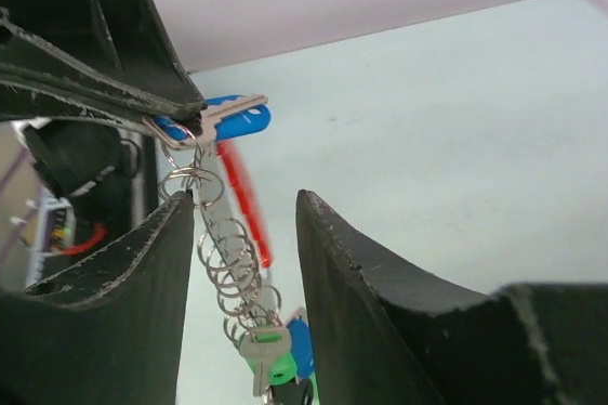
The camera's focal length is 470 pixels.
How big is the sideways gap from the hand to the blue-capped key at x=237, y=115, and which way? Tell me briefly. From here, 3 mm to the left.
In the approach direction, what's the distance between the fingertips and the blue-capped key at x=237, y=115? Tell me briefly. Around 36 mm to go.
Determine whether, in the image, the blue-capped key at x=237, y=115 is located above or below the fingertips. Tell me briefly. In the image, the blue-capped key at x=237, y=115 is above the fingertips.
